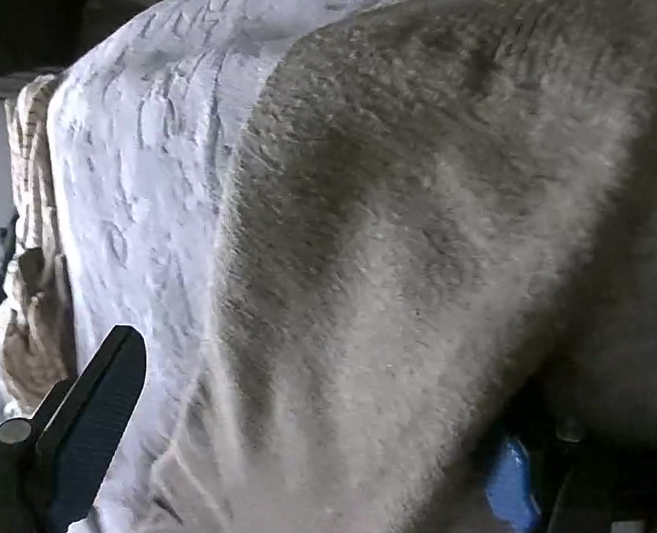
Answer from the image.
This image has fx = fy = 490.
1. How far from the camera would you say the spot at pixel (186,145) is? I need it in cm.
approx. 20.4 centimetres
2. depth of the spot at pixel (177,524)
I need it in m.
approx. 0.368 metres
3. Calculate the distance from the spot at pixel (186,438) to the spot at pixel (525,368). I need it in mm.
approx. 249 millimetres
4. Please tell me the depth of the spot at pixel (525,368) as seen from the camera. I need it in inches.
approx. 3.6 inches
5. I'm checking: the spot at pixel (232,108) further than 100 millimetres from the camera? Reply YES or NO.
YES
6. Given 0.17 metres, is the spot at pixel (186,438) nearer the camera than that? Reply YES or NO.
NO
